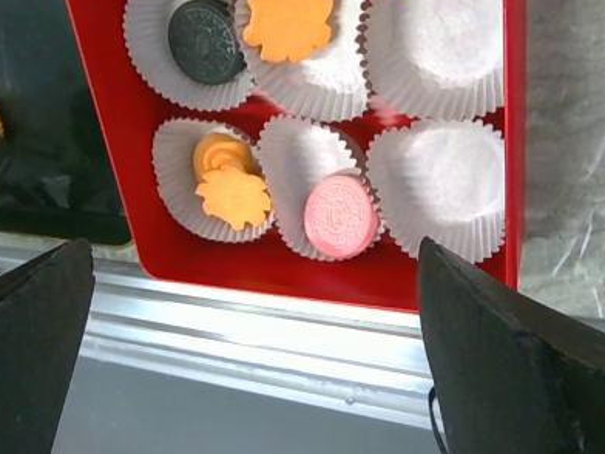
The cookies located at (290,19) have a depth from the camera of 11.2 inches.
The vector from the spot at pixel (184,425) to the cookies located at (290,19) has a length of 13.9 inches.
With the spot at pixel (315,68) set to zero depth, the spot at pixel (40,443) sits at -7.5 inches.
